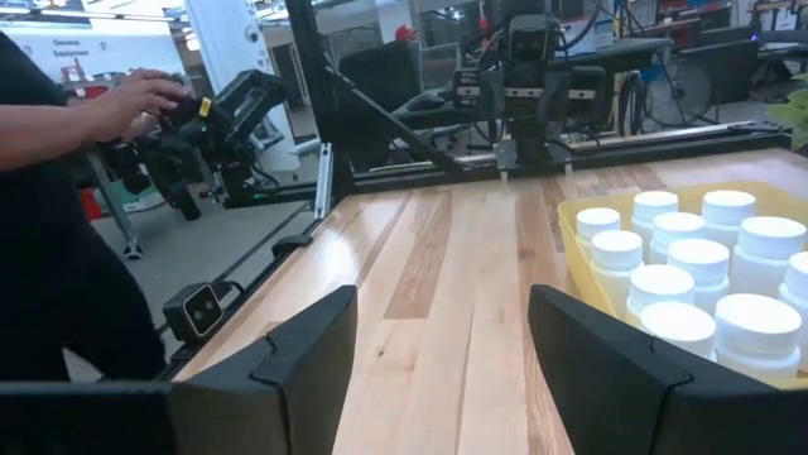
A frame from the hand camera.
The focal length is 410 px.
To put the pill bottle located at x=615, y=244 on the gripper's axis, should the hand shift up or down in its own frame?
Move the gripper down.
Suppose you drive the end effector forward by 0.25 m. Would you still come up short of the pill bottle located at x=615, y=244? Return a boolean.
False
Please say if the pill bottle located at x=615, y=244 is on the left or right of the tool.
The answer is right.
